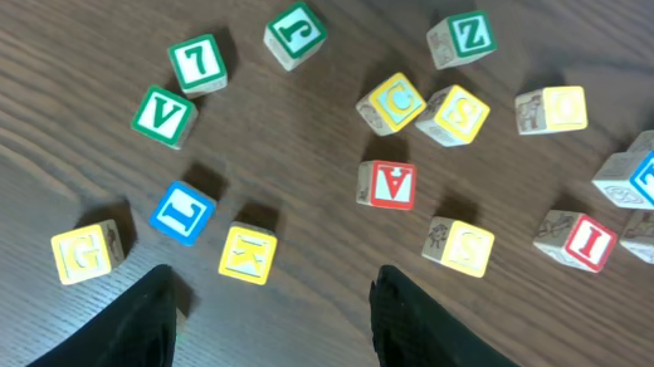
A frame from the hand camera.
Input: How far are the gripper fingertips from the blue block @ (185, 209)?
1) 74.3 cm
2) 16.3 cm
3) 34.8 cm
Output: 2) 16.3 cm
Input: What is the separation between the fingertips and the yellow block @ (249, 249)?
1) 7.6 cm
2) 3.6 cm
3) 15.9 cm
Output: 3) 15.9 cm
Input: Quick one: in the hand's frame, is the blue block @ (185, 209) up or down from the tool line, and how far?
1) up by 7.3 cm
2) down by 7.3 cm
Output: 2) down by 7.3 cm
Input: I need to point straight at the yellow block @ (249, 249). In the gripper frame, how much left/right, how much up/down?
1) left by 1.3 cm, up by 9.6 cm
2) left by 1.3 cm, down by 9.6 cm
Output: 2) left by 1.3 cm, down by 9.6 cm
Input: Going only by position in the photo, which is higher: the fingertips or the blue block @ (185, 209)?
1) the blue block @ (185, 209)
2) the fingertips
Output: 1) the blue block @ (185, 209)
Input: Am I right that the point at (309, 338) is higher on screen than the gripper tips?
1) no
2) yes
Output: 1) no
